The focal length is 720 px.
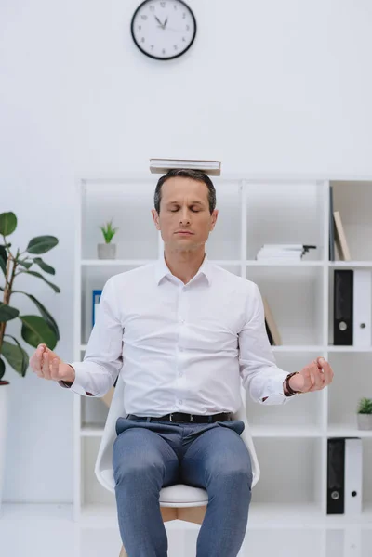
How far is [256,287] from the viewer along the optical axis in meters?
2.35

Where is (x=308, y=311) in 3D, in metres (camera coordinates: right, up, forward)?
(0.62, -0.17, 3.65)

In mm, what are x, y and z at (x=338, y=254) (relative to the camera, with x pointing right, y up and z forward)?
(751, 116, 3535)

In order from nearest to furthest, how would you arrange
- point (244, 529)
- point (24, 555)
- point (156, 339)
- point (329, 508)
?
1. point (244, 529)
2. point (156, 339)
3. point (24, 555)
4. point (329, 508)

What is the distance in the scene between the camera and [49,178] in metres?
3.67

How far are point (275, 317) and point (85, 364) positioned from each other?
1.63 m

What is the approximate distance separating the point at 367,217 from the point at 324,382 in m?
1.92

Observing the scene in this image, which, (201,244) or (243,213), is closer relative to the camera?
(201,244)

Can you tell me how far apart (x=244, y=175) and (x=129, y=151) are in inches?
25.2

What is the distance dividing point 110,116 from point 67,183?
40 centimetres

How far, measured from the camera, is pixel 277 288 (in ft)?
12.0

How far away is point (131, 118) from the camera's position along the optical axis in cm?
366

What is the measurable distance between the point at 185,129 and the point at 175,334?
1.70 m

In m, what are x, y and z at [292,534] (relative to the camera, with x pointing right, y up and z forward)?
(0.46, -1.11, 3.12)

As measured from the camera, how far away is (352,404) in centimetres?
365

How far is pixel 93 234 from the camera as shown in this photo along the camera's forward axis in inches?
144

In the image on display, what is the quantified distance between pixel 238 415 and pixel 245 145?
1751mm

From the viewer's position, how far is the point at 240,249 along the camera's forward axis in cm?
351

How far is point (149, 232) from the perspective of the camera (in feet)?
12.0

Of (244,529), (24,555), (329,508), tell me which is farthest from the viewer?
(329,508)

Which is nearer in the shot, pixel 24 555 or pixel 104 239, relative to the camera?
pixel 24 555

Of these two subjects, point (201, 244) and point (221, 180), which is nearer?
point (201, 244)

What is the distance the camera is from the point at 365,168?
3.65 metres
